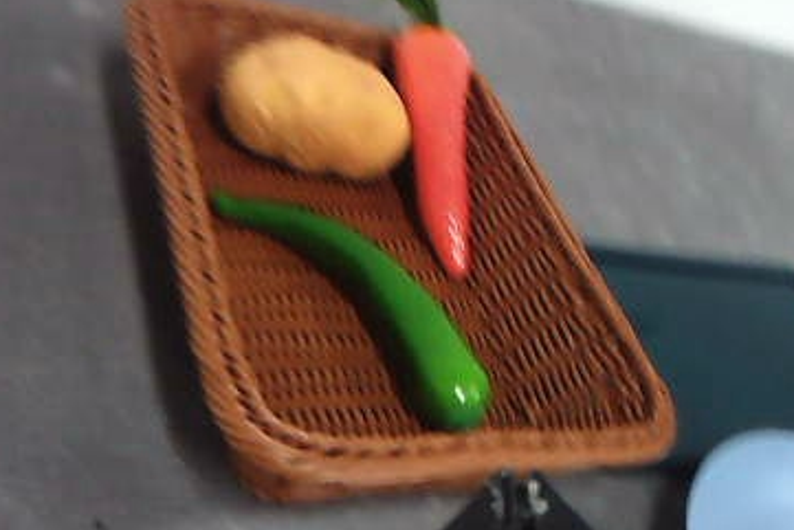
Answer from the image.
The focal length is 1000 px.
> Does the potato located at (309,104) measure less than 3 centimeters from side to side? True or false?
False
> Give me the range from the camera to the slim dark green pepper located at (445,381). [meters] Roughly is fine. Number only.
0.39
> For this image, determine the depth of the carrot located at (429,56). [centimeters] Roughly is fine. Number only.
51
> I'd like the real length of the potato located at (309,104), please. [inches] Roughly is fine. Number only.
4
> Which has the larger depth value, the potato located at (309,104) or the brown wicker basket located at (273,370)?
potato
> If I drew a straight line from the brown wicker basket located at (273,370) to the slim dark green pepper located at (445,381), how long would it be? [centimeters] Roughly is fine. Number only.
7
